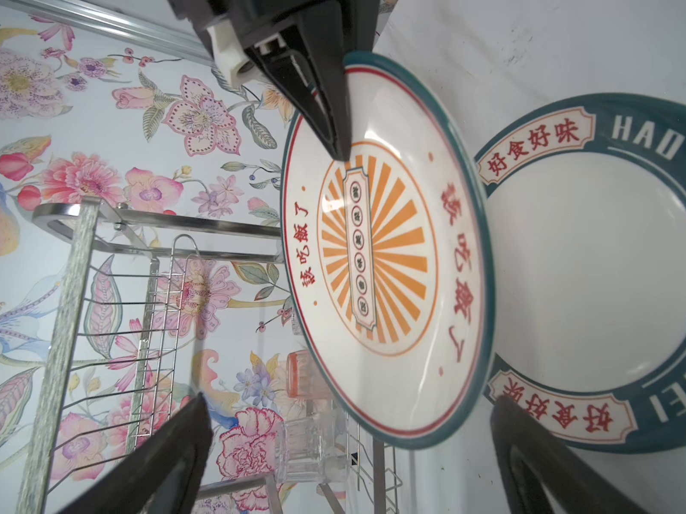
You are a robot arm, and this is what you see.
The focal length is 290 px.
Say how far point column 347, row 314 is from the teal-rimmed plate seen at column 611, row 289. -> approx. 16.3 cm
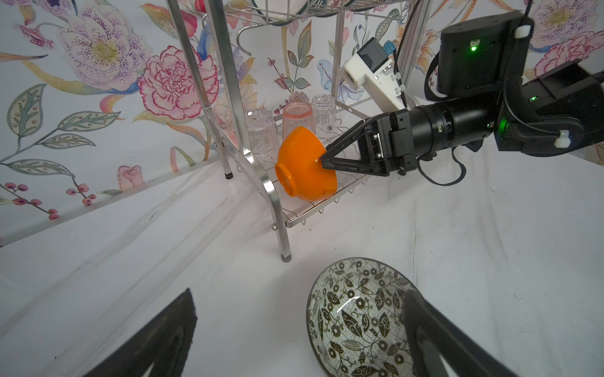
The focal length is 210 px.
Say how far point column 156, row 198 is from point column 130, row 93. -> approx. 19.3 cm
